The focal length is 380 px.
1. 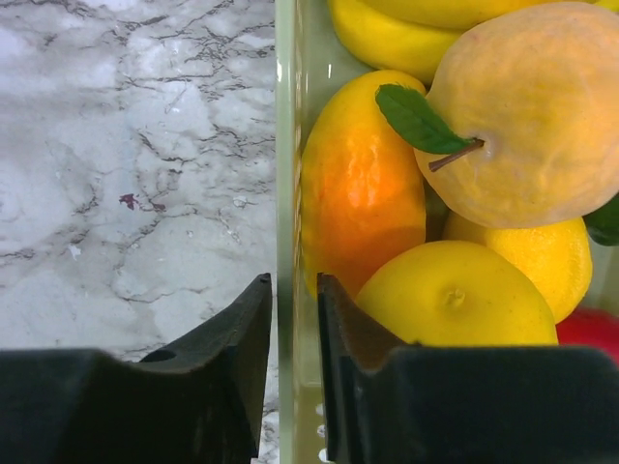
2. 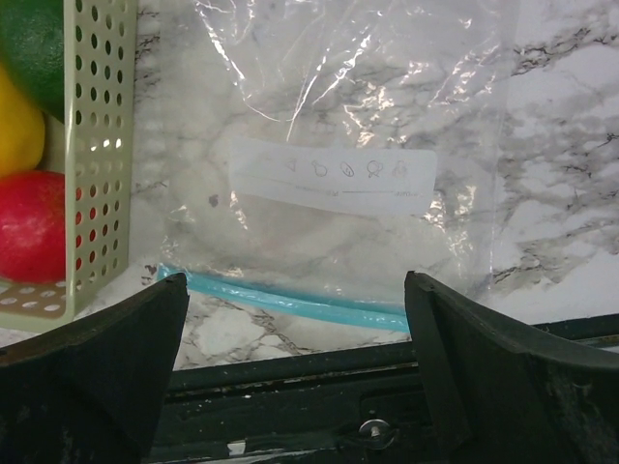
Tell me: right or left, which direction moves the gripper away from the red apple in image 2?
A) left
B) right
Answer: B
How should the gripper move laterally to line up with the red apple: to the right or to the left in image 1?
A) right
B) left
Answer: A
